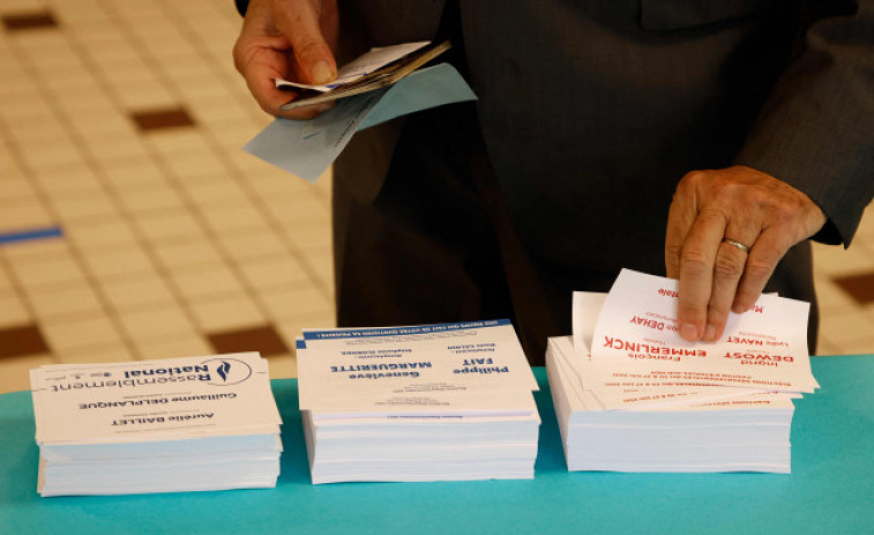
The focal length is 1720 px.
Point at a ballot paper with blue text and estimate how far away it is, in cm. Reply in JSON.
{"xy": [156, 425], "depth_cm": 101.1}
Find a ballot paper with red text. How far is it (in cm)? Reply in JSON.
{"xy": [694, 364], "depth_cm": 108.0}
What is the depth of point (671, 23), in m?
1.222
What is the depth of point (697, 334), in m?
1.094
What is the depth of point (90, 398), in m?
1.034
